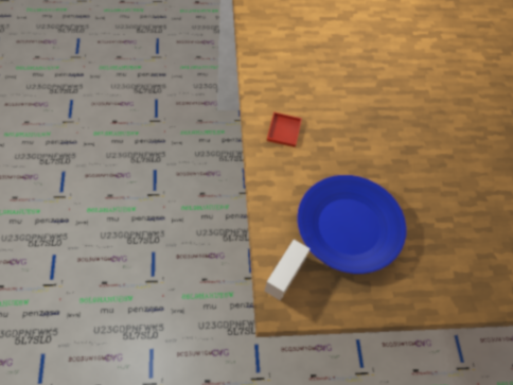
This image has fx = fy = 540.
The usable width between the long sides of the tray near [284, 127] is 2in.
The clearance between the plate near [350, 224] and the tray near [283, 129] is 4in.
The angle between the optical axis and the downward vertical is 30°.
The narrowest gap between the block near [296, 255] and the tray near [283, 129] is 9in.
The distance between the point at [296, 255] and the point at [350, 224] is 6in.
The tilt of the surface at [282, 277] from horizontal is 1°.
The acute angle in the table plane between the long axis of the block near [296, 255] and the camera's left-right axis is 59°.
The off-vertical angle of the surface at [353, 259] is 68°.
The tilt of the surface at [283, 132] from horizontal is 0°.
